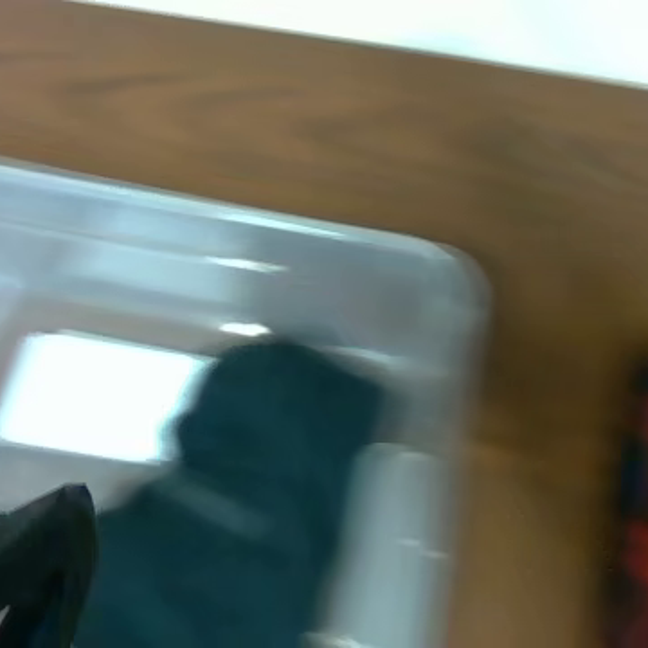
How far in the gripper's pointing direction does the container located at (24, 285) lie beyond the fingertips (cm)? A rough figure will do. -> Approximately 29 cm.
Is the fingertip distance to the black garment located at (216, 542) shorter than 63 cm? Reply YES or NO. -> YES.
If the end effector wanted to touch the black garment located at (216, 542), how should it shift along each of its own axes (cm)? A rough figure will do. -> Left by 10 cm, down by 19 cm, forward by 18 cm.
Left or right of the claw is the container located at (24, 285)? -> Left.
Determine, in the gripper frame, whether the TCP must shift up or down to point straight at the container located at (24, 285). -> Down.
